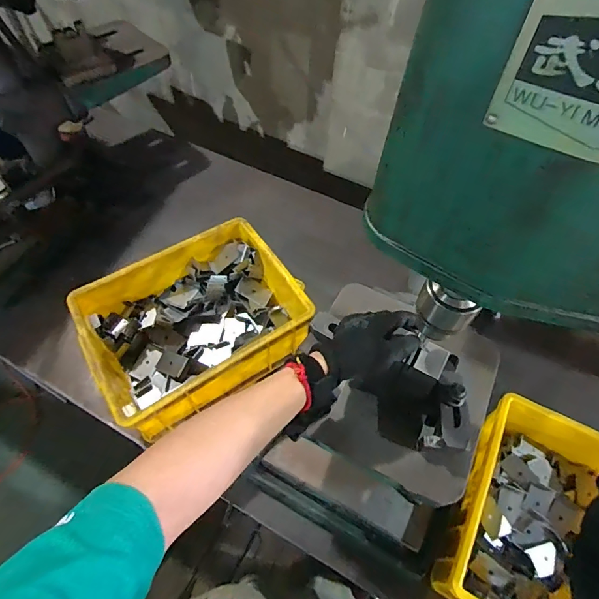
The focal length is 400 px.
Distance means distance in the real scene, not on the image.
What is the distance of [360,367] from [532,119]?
300 millimetres

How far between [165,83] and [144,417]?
1.461 meters

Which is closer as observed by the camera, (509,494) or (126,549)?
(126,549)

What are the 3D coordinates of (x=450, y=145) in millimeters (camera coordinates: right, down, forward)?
(68, -70, 181)

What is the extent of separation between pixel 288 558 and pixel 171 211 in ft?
3.442

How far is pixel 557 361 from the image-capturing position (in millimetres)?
862

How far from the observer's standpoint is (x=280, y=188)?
1230 millimetres

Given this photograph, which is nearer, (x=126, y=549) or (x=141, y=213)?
(x=126, y=549)

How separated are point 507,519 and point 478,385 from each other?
0.954ft

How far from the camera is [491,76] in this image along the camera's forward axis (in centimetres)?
15.3

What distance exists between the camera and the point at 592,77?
0.440ft

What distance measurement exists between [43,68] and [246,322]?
710mm

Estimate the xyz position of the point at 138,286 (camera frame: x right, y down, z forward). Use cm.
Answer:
(-28.3, -2.4, 70.5)

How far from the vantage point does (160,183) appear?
3.792 ft

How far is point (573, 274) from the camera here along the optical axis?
0.640ft

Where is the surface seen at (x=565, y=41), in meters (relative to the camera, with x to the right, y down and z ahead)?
(0.088, -0.086, 0.133)

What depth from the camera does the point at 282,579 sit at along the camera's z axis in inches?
44.97

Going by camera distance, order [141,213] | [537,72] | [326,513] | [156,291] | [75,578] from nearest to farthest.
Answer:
[537,72]
[75,578]
[326,513]
[156,291]
[141,213]

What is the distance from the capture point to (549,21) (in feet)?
0.434

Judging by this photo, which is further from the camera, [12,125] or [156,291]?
[12,125]

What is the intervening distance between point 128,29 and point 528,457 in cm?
129.8

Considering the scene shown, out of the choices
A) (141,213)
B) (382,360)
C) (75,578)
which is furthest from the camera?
(141,213)

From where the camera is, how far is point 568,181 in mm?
161
